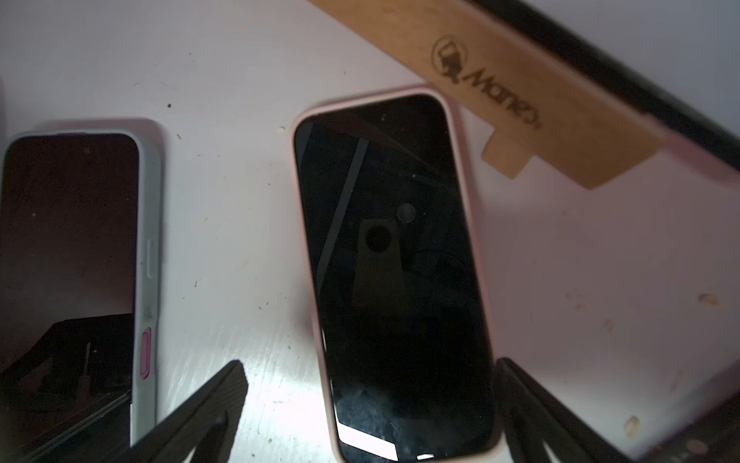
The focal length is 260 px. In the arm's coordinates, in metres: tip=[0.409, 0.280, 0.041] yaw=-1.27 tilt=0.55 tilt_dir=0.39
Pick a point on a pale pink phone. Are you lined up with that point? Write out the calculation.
Pale pink phone: pixel (392, 260)
Spot straight below the gripper: (369, 354)
Offset right in the image ≈ 0.010 m
Offset up in the image ≈ 0.039 m
Image right, in the arm's axes = (cos(yaw), sin(yaw)) = (cos(-1.27), sin(-1.27)) = (0.296, -0.955)
Image up, in the arm's axes = (-sin(yaw), cos(yaw)) = (0.955, 0.296)
Move = offset right × image right + offset up × image up = 0.010 × (0.296, -0.955) + 0.039 × (0.955, 0.296) = (0.040, 0.002) m
Target = tip + move = (0.409, 0.280) + (0.040, 0.002) = (0.449, 0.282) m
Distance to move = √(0.040² + 0.002²) = 0.040 m
Lined up (within 0.02 m)? 0.040 ≥ 0.02, so no
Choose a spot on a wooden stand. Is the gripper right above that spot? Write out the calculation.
Wooden stand: pixel (521, 100)
Spot straight below the gripper: (369, 354)
Offset right in the image ≈ 0.043 m
Offset up in the image ≈ 0.080 m
Image right, in the arm's axes = (cos(yaw), sin(yaw)) = (cos(-1.27), sin(-1.27)) = (0.296, -0.955)
Image up, in the arm's axes = (-sin(yaw), cos(yaw)) = (0.955, 0.296)
Move = offset right × image right + offset up × image up = 0.043 × (0.296, -0.955) + 0.080 × (0.955, 0.296) = (0.089, -0.017) m
Target = tip + move = (0.409, 0.280) + (0.089, -0.017) = (0.498, 0.263) m
Distance to move = √(0.089² + (-0.017)²) = 0.091 m
Lined up (within 0.02 m)? 0.091 ≥ 0.02, so no
